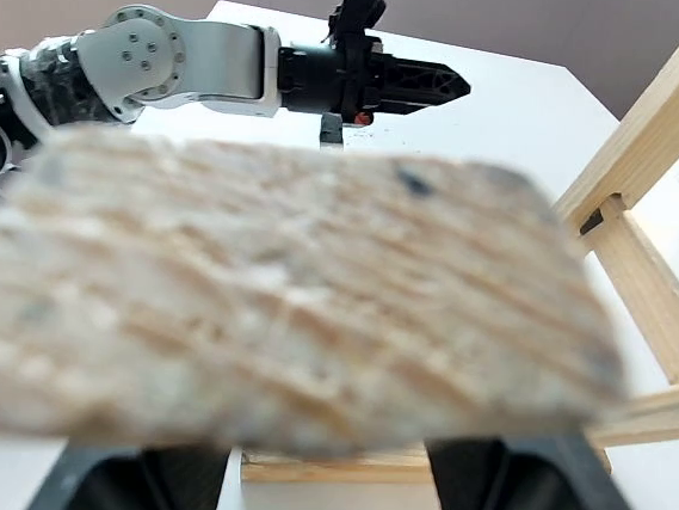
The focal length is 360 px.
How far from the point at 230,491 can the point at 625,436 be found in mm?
196

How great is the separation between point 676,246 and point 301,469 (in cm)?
45.6

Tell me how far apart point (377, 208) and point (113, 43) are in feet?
0.865

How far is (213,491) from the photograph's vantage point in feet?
0.244

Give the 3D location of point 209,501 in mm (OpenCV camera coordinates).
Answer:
(-27, 51, 74)

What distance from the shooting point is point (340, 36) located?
275mm

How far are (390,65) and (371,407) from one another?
0.935 ft

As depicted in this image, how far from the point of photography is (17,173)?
11.27 inches

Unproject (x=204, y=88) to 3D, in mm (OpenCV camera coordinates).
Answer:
(-93, -114, 255)

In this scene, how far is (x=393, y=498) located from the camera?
0.660 ft

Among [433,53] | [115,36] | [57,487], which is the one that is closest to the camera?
[57,487]

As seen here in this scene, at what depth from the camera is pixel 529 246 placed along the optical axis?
6.6cm

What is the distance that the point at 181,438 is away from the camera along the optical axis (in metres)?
0.049

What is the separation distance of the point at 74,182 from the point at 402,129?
478mm

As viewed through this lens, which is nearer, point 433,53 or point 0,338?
point 0,338

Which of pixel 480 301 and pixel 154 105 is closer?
pixel 480 301

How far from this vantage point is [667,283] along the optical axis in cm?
15.4

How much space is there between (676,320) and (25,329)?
205mm

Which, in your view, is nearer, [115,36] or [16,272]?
[16,272]

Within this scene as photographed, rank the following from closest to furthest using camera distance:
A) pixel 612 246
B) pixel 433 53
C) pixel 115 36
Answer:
pixel 612 246
pixel 115 36
pixel 433 53

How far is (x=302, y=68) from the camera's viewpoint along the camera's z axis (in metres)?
0.270

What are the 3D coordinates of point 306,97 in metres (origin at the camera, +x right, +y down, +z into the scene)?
(-0.025, -0.119, 0.280)

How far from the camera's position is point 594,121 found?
58.8 centimetres
